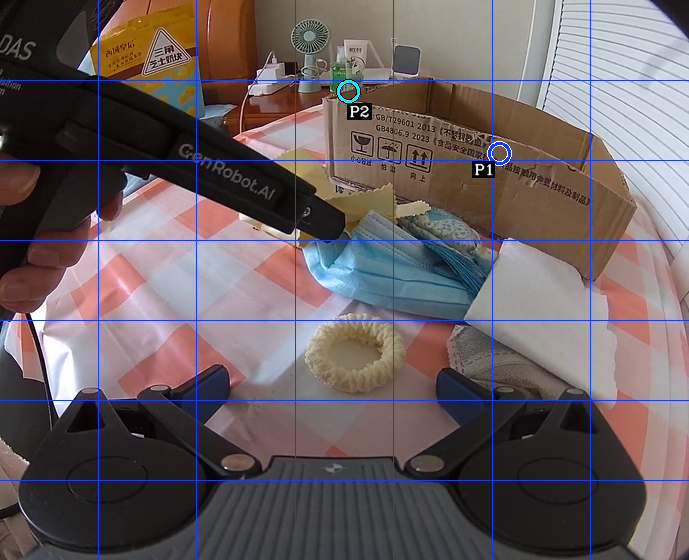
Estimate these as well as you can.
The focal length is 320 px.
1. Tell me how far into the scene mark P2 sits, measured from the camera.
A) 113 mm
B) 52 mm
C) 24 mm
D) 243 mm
D)
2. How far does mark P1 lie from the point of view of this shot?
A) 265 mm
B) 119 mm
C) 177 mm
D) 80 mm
C)
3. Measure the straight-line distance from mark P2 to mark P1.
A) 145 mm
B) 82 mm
A)
